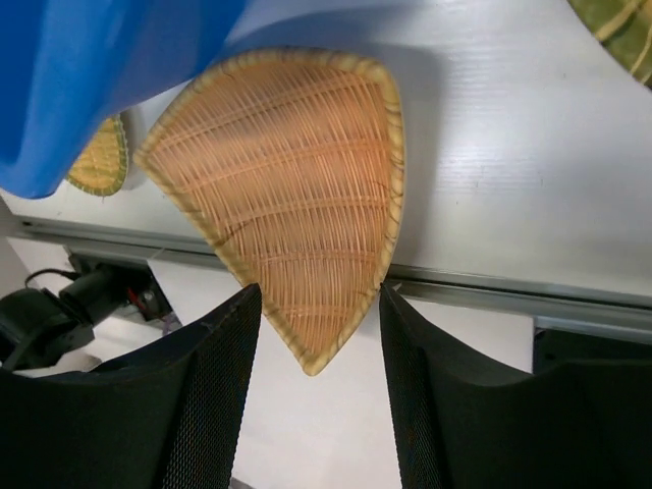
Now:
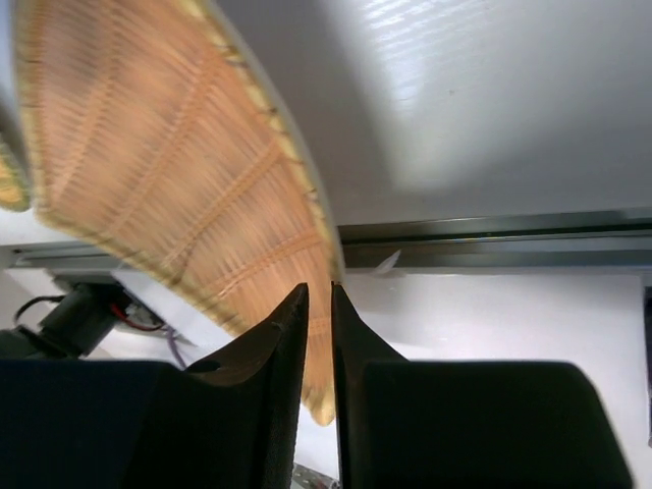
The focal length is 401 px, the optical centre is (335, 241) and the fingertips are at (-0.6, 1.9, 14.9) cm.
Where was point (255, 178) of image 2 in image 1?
[334, 205]
